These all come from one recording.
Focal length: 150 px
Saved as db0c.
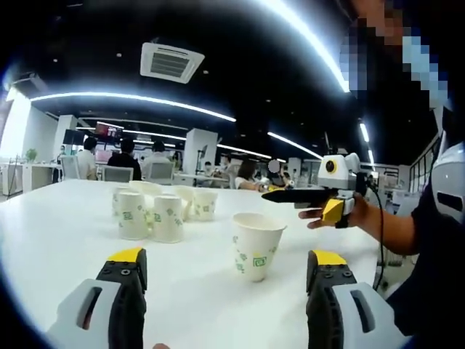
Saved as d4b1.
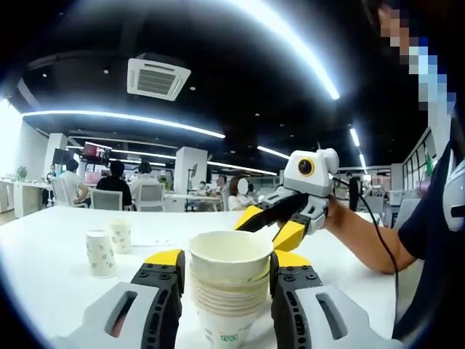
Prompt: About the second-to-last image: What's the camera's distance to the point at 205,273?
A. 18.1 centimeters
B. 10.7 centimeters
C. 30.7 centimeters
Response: A.

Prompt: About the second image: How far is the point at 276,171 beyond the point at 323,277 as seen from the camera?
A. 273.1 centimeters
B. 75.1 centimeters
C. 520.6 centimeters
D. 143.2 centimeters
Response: C.

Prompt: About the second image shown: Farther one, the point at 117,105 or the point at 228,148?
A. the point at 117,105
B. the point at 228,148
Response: B.

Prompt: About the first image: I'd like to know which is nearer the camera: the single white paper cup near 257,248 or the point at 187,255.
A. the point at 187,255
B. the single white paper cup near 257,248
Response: B.

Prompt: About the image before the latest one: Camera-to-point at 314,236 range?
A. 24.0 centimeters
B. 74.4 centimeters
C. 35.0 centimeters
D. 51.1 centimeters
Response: C.

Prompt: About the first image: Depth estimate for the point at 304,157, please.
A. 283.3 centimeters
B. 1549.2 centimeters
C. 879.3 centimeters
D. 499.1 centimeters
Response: D.

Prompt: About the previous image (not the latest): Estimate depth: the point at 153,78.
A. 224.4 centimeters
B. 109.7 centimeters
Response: A.

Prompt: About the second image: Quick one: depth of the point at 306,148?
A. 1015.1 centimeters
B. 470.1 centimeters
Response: B.

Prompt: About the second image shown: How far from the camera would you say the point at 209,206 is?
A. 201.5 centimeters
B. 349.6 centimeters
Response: B.

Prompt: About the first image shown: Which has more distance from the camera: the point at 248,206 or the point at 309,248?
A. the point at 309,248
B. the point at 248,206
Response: B.

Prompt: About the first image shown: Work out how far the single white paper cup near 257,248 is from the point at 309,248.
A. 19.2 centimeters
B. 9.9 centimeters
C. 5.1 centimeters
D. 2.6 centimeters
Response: A.

